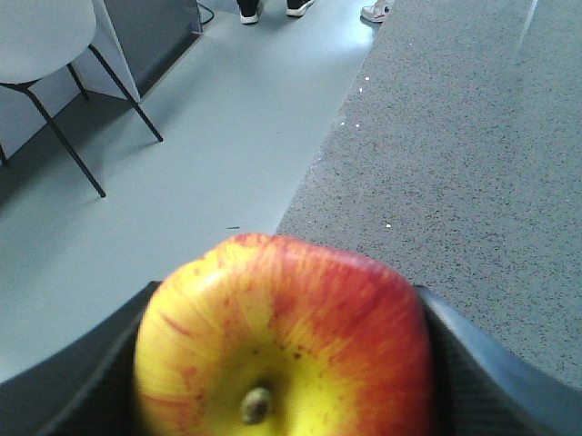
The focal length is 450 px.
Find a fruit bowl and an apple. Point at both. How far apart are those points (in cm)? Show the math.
Fruit bowl: at (75, 394), depth ~ 7.1 cm
Apple: at (277, 335), depth ~ 8.8 cm
Difference in the image plane ~ 3.2 cm
Depth difference = 8.8 - 7.1 = 1.7 cm
Straight-line distance = sqrt(difference in the image plane**2 + depth difference**2) = sqrt(3.2**2 + 1.7**2) = 3.6 cm
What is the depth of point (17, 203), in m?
1.784
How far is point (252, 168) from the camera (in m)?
1.847
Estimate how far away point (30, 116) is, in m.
1.990
